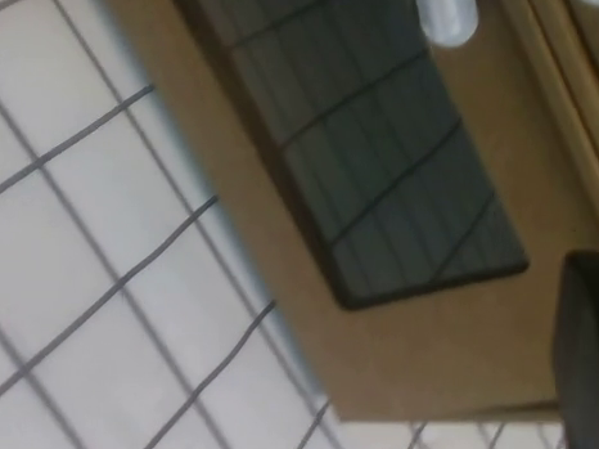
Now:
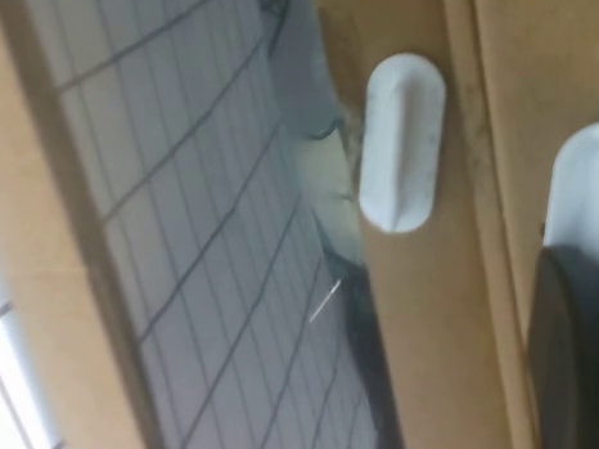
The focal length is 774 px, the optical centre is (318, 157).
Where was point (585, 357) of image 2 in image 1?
on the gripper
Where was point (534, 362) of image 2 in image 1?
on the gripper
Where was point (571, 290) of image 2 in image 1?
on the gripper
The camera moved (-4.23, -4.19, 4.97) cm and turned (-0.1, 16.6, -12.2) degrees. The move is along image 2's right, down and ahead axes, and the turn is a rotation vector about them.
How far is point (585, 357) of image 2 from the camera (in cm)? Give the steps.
Same point in image 1: it moves with the camera, so can't triangulate
Depth by eye ≈ 8.4 cm
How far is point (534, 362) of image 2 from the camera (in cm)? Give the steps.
Same point in image 1: it moves with the camera, so can't triangulate
Depth by eye ≈ 11.4 cm
